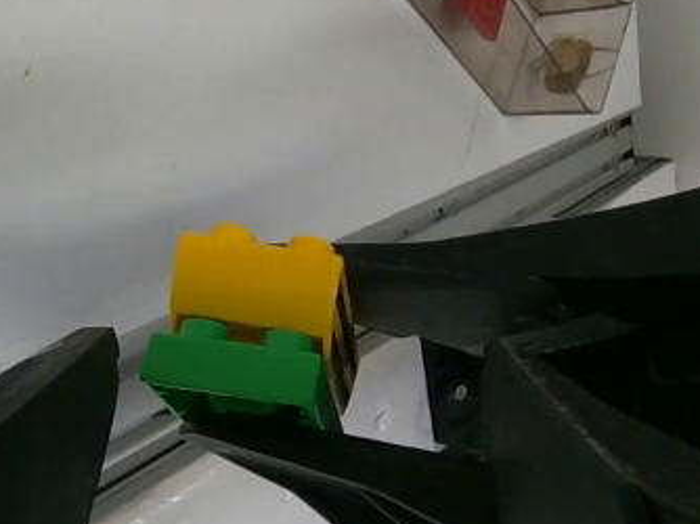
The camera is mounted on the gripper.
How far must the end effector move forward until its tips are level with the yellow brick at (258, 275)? That'd be 0.5 inches.
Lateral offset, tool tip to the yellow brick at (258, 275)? It comes to 0.3 inches to the left.
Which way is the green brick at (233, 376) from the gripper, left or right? I'd say left.
